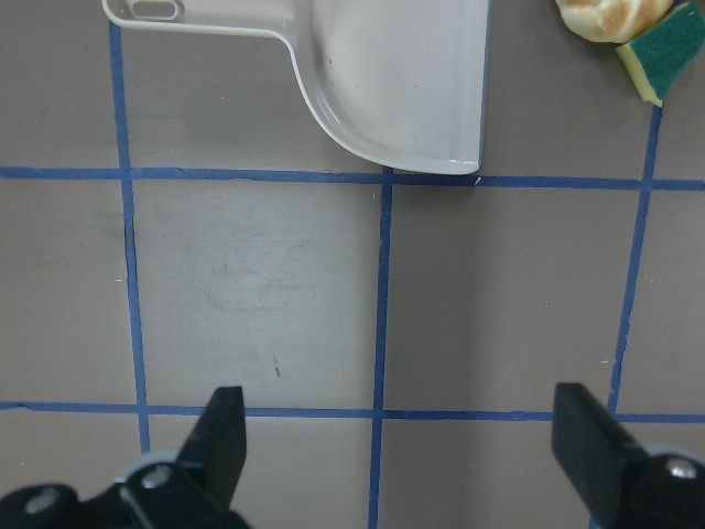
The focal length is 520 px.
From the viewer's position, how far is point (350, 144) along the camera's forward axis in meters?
0.415

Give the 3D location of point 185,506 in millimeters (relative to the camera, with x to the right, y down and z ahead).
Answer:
(-29, 41, 86)

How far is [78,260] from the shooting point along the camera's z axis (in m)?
0.483

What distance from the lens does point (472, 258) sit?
1.603 ft

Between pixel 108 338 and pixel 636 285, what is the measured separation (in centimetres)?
51.4

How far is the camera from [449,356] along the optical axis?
511 mm

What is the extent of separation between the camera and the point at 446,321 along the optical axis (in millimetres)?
502

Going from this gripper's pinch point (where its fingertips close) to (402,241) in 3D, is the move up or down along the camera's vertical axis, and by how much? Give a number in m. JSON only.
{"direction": "up", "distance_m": 0.058}

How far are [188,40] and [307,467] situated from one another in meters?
0.425

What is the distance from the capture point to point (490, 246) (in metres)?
0.486

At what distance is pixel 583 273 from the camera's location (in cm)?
49.4

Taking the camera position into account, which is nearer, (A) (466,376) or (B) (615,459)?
(B) (615,459)

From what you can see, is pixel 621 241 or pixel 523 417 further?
pixel 523 417

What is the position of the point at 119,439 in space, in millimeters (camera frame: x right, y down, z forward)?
(-248, 180, 526)

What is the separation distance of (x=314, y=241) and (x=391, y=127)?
12.5cm

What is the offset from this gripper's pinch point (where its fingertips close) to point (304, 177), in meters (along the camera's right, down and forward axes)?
(-0.063, -0.116, 0.309)

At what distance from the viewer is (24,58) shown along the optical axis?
0.442 m

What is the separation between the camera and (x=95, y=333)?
0.499 m

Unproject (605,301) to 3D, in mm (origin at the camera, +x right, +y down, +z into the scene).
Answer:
(237, 37, 500)

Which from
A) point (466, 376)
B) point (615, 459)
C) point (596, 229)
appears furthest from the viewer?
point (466, 376)

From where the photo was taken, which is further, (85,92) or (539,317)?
(539,317)

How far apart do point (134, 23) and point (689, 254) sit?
511mm

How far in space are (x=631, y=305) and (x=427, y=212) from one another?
0.222 metres

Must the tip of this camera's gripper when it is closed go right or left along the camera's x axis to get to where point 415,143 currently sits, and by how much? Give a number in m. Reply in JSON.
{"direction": "right", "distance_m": 0.037}

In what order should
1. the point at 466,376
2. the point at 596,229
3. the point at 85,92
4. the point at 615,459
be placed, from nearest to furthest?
the point at 615,459
the point at 85,92
the point at 596,229
the point at 466,376

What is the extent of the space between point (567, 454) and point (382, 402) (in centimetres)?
39.9

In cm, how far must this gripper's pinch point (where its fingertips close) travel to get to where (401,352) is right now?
35.4
